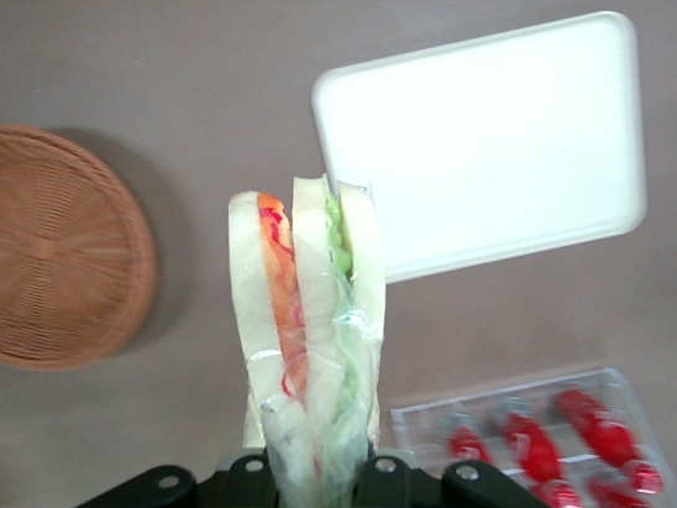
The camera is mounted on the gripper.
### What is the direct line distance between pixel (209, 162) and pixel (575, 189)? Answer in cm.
45.9

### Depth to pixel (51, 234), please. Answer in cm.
61.0

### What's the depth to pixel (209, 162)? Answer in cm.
60.1

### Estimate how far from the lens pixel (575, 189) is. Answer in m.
0.596

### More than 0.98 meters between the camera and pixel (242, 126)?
No

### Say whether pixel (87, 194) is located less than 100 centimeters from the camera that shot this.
Yes

